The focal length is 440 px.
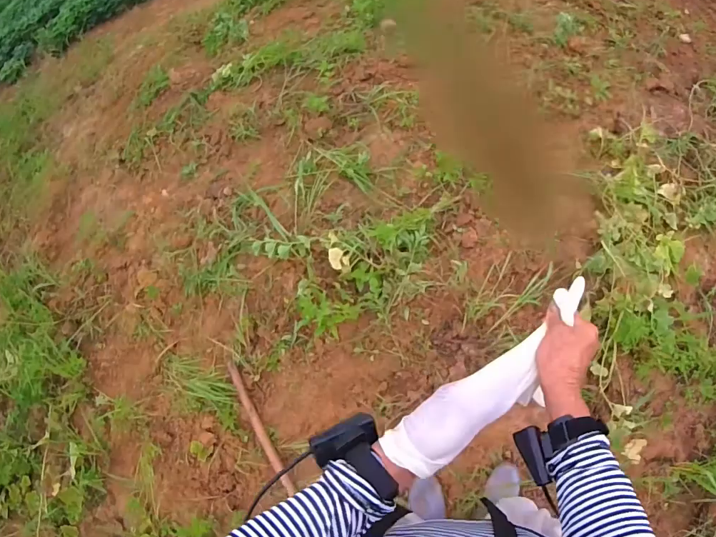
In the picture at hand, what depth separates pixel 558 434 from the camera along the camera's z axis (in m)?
0.391

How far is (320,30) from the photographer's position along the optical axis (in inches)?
73.63

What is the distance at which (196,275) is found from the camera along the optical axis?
1.482 metres

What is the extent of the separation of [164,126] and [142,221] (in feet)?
1.426

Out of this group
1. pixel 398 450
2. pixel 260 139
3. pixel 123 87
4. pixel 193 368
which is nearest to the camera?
pixel 398 450

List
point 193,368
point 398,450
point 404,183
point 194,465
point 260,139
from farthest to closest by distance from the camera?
point 260,139, point 404,183, point 193,368, point 194,465, point 398,450

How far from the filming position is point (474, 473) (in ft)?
3.681

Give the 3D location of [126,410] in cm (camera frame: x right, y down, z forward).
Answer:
(-80.9, 45.5, 129.4)

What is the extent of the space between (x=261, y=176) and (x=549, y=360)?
4.621ft

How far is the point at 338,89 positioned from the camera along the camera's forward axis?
1.724m

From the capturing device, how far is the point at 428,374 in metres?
1.276

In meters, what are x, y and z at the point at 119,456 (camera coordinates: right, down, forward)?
(-0.922, 0.662, 1.363)

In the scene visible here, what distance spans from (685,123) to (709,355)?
109.4 centimetres

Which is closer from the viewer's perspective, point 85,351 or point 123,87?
point 85,351

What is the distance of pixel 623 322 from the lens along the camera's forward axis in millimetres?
1075

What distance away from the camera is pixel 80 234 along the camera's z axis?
1.717 m

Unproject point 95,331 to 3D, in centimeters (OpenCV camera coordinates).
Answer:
(-109.8, 23.4, 157.1)

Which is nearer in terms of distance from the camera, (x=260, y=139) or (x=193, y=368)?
(x=193, y=368)

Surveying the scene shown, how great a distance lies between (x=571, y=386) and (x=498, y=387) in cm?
8.2

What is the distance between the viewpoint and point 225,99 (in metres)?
1.811

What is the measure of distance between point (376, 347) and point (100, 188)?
1480 mm

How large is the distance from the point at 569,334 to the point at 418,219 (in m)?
0.992

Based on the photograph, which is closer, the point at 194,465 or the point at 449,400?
the point at 449,400
